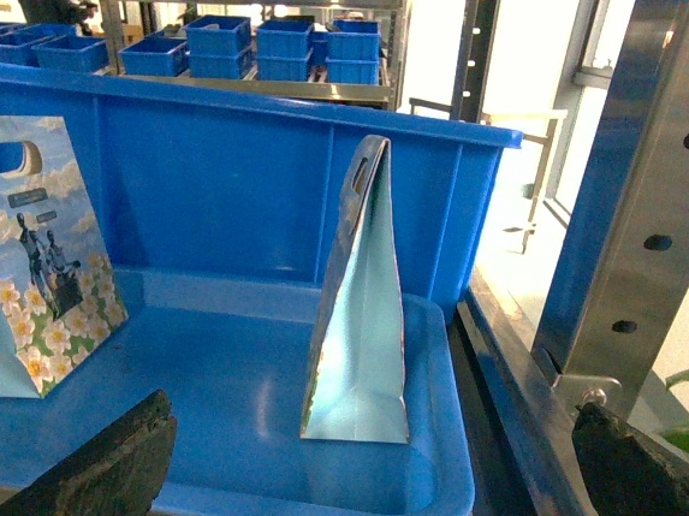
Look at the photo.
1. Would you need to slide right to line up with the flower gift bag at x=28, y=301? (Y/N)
N
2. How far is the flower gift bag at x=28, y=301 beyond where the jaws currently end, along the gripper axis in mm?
165 millimeters
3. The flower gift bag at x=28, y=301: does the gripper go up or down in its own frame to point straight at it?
down
